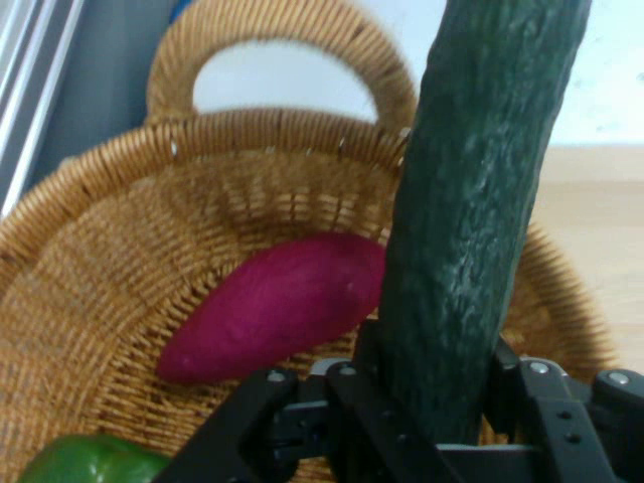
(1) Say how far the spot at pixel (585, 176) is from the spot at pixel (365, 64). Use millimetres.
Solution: 166mm
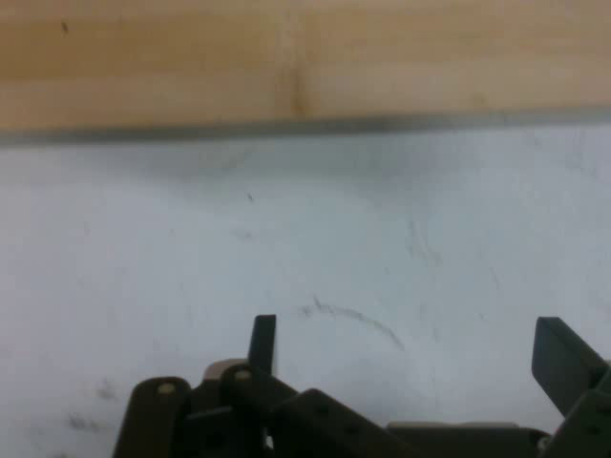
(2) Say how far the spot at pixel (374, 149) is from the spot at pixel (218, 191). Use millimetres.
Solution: 81mm
